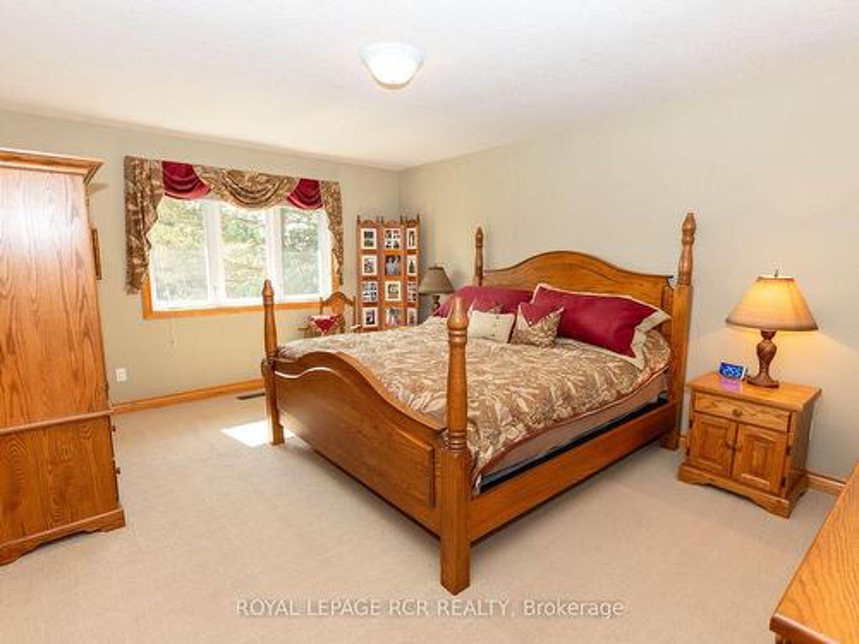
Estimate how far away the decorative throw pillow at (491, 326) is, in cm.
339.1
